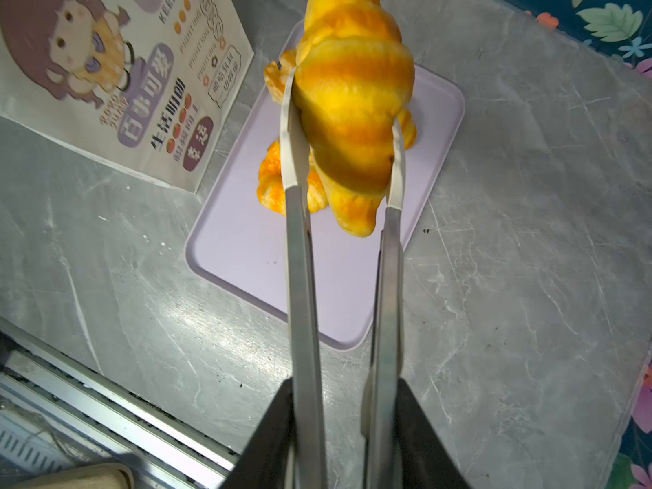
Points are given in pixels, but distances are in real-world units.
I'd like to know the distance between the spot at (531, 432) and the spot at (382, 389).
About 430 mm
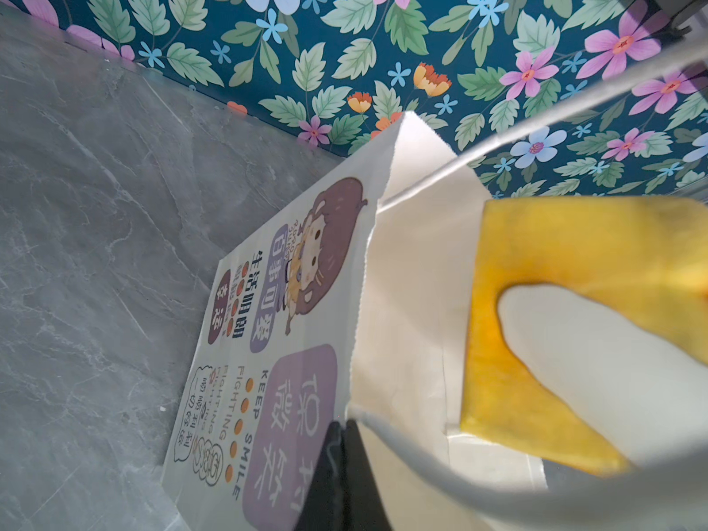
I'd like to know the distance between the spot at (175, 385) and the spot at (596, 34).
About 655 mm
